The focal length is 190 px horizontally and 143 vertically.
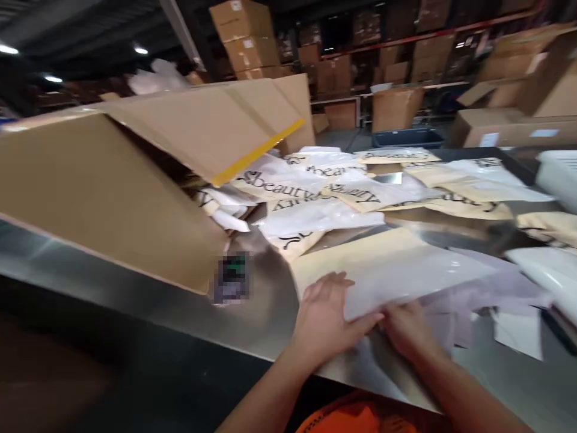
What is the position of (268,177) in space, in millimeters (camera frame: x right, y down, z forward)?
(-76, -207, 767)

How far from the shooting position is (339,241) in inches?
22.37

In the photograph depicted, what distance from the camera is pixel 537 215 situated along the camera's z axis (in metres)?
0.327

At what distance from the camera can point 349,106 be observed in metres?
3.417

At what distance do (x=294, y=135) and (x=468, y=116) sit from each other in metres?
1.600

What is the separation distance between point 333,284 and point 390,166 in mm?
810

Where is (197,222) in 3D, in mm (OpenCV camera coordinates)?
(-232, 20, 518)

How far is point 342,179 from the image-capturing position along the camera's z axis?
0.797m

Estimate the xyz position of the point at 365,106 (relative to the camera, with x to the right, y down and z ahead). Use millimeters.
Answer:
(1446, -2754, 3366)

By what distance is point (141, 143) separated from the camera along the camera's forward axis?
0.392 meters

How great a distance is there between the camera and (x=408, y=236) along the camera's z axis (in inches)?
19.93

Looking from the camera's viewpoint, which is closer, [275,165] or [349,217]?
[349,217]

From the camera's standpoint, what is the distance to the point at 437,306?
30.9cm

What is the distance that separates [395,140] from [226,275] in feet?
5.334

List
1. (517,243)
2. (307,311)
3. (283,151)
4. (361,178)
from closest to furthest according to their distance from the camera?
(307,311) < (517,243) < (361,178) < (283,151)

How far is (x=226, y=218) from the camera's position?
0.580 m

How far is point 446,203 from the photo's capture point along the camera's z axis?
0.492 metres

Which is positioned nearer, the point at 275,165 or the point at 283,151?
the point at 275,165

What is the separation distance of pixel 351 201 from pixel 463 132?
5.422 ft

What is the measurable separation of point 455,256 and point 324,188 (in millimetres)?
521

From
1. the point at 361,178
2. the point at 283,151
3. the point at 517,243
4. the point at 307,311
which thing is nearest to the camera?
the point at 307,311

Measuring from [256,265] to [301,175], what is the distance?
1.658ft

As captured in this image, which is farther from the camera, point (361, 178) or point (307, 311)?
point (361, 178)
